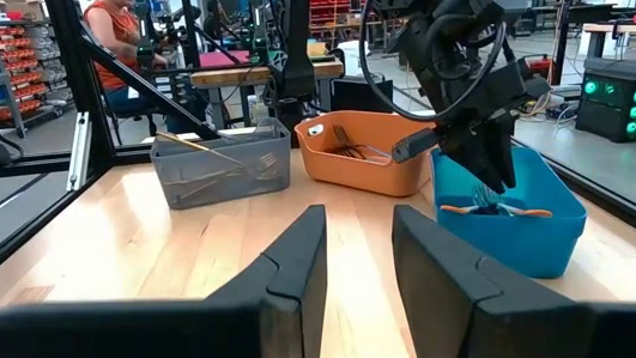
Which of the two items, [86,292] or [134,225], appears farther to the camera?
[134,225]

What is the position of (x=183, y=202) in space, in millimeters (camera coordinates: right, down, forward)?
(-183, 32, 535)

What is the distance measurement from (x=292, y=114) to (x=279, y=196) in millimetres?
232

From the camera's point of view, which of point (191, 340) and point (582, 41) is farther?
point (582, 41)

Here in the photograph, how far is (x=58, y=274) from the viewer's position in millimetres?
421

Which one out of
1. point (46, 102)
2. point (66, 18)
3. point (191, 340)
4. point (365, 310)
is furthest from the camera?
point (46, 102)

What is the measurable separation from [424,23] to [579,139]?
11.037 ft

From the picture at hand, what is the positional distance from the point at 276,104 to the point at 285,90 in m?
0.039

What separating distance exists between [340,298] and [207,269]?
0.147 meters

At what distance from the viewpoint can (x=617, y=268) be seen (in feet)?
1.173

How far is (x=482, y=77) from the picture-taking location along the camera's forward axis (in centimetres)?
35.0

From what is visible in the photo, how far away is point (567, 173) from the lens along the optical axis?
52.2cm

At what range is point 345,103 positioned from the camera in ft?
8.942

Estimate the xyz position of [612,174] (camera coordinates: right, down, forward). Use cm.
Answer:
(191.7, -3.1, 249.3)

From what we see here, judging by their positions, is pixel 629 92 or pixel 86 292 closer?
pixel 86 292

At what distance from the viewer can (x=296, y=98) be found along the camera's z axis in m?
0.725

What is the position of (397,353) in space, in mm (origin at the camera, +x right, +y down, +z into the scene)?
(59, 130, 292)

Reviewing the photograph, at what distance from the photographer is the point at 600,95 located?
3.082 m

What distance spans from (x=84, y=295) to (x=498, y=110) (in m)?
0.445

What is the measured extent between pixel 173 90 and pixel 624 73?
3.283m

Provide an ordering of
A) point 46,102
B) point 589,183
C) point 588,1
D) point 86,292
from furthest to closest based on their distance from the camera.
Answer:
1. point 46,102
2. point 588,1
3. point 589,183
4. point 86,292

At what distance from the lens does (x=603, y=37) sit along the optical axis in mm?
3430

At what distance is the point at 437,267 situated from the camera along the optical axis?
0.075 m
